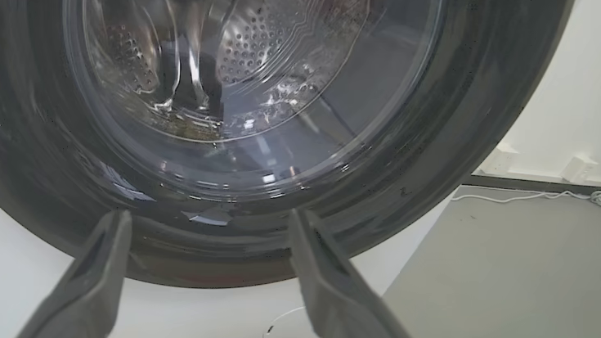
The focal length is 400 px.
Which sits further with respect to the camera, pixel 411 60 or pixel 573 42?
pixel 573 42

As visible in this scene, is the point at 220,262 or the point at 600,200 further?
the point at 600,200

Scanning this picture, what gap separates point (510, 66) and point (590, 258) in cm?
125.7

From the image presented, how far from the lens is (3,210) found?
0.29 meters

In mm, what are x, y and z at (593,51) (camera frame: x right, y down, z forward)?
(902, -364, 1455)

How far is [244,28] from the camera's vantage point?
0.35 meters

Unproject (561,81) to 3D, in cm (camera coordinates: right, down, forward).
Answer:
(82.3, -27.9, 148.0)

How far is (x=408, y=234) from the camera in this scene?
22.11 inches

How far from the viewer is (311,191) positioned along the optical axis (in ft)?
1.41

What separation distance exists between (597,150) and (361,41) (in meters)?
1.76

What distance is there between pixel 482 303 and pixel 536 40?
73.9cm

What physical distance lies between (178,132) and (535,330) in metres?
0.94

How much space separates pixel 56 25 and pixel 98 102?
0.07 metres

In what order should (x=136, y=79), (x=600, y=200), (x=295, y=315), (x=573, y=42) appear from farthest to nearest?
(x=600, y=200)
(x=573, y=42)
(x=295, y=315)
(x=136, y=79)

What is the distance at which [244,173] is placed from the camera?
40.4 cm

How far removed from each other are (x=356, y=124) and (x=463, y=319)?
65.1cm

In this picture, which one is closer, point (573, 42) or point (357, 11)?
point (357, 11)

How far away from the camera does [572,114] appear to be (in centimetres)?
159.7

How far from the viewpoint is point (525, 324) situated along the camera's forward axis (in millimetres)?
964

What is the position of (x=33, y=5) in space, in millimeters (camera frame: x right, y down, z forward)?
(-179, -113, 247)

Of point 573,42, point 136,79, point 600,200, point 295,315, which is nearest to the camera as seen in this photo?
point 136,79

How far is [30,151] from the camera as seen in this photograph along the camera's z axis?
0.921ft

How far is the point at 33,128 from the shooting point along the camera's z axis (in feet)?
0.91
